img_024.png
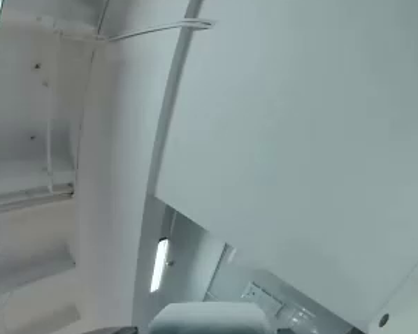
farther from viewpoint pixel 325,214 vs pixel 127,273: Pixel 127,273
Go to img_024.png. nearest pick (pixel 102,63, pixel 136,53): Pixel 136,53
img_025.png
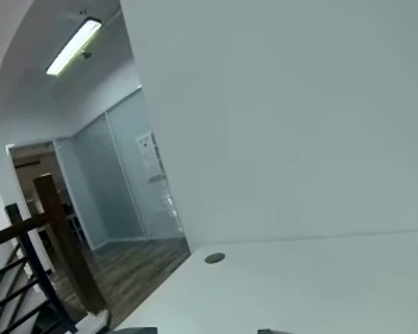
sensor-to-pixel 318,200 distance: 1.7 ft
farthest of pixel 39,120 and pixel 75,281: Pixel 39,120
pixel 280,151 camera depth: 1.8 ft
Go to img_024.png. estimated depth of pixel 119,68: 5.1 ft
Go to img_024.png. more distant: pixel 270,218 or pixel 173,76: Pixel 173,76
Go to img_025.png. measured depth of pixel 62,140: 14.5 ft
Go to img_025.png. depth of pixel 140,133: 12.0 ft
